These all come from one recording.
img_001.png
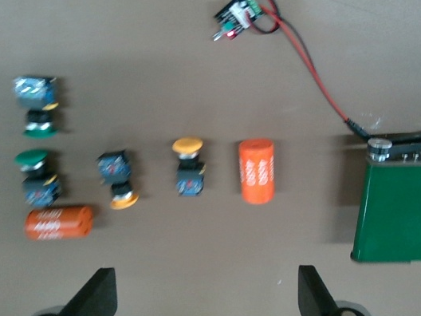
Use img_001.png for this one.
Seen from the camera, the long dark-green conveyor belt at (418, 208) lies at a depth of 39 centimeters.
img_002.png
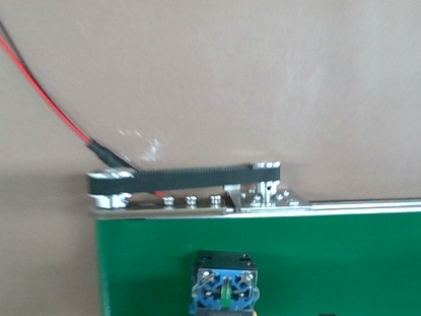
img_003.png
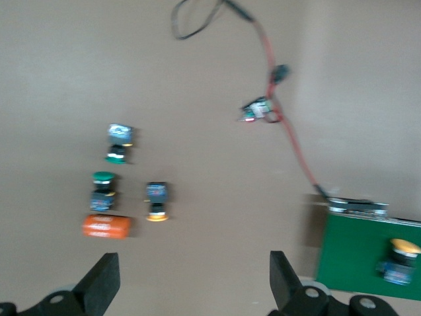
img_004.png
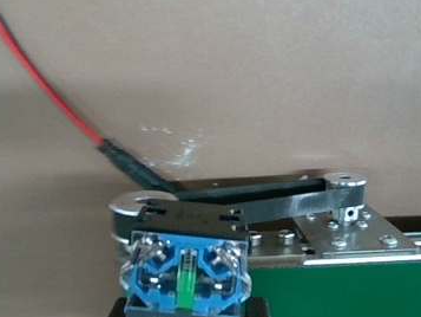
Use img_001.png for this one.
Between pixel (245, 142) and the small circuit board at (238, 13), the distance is 17 centimeters.
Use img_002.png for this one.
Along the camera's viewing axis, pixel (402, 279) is 25 centimeters out.
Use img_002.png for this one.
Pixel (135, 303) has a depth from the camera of 24 centimeters.
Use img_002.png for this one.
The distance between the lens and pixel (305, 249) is 24 centimeters.
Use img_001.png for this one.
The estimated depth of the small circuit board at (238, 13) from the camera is 36 centimeters.
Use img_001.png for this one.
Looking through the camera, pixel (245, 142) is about 43 centimeters away.
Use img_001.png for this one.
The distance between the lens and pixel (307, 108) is 42 centimeters.
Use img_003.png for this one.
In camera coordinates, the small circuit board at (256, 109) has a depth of 51 centimeters.
